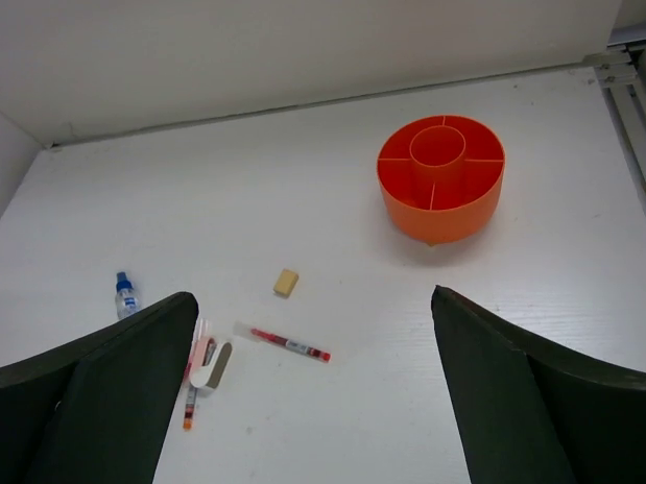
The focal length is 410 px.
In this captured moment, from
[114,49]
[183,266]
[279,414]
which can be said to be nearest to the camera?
[279,414]

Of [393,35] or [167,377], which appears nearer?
[167,377]

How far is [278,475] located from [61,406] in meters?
0.434

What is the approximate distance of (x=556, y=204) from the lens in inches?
20.36

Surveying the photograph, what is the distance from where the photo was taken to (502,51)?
638 mm

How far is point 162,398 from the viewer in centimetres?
11.9

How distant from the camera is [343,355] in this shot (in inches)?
19.45

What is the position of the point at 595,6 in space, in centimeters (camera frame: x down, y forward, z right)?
(-32.7, 56.4, 37.9)

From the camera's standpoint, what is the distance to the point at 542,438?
7.3cm

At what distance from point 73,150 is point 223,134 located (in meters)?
0.365

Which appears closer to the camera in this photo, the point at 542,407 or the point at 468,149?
the point at 542,407

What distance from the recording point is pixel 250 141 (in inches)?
29.02

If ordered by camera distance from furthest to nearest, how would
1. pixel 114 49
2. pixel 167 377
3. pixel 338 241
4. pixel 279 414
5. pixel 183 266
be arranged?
1. pixel 114 49
2. pixel 183 266
3. pixel 338 241
4. pixel 279 414
5. pixel 167 377

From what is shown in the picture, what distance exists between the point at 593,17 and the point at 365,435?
641 mm

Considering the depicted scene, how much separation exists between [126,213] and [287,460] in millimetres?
508

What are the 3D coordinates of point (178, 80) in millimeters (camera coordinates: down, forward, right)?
(-293, 750, -262)

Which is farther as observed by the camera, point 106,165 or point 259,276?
point 106,165

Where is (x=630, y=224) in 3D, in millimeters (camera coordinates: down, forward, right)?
(-20, 479, 365)

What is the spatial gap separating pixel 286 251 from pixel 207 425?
246 mm

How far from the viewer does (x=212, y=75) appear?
73.3 centimetres

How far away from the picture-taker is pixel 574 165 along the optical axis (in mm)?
539

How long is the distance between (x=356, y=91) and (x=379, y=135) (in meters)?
0.127

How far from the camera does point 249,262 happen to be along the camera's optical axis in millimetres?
602
